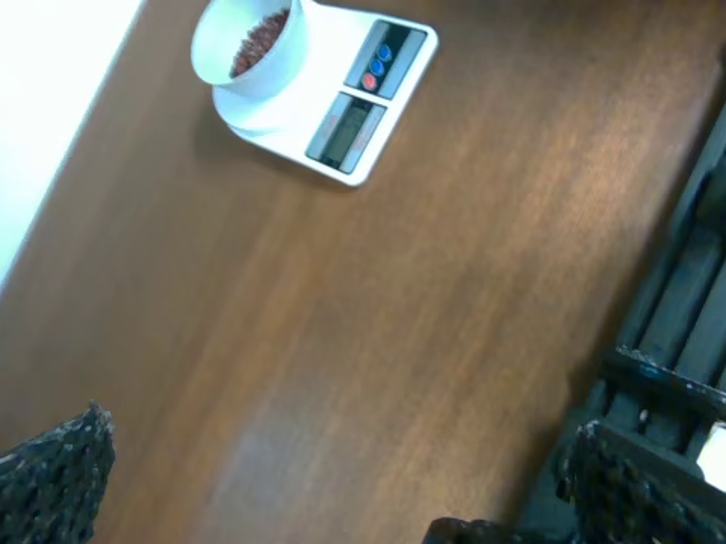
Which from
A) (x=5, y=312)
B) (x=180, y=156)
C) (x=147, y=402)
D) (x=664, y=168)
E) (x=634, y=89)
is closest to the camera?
(x=664, y=168)

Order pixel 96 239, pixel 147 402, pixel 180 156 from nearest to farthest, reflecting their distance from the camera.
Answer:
pixel 147 402, pixel 180 156, pixel 96 239

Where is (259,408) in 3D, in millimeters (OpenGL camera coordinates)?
(-90, -119, -423)

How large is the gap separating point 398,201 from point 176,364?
272mm

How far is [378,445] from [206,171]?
1.146 ft

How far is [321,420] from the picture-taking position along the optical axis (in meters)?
0.392

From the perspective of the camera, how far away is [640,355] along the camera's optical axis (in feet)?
0.924

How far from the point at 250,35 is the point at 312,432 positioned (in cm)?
38.6

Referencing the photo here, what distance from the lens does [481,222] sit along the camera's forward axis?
373 mm

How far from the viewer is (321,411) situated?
0.394m

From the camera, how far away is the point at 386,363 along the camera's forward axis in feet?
1.243

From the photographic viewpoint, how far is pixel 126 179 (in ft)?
1.995

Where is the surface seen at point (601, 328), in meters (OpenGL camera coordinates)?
(0.152, -0.036, -0.317)

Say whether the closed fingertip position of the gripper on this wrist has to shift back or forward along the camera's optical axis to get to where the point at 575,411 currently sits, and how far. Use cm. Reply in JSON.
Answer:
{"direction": "forward", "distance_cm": 19.9}

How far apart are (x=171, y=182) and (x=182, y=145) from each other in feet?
0.150

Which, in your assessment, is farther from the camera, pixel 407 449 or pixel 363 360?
pixel 363 360

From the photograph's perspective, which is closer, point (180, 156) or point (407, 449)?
point (407, 449)

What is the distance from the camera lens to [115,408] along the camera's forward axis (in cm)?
50.8

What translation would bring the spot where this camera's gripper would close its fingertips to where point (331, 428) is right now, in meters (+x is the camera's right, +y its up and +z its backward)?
(-0.021, -0.089, -0.291)

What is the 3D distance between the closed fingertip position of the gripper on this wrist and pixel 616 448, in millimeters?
49

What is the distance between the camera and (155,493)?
1.485 ft

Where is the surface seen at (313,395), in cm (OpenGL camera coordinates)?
(-4.1, -10.1, -40.1)

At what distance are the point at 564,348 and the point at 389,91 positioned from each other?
25.4 cm

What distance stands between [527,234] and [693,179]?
0.338 ft

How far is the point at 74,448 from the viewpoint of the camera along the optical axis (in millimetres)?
80

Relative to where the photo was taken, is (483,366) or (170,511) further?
(170,511)

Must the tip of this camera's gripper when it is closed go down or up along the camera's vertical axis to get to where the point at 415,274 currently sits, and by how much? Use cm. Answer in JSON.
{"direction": "up", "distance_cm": 3.2}
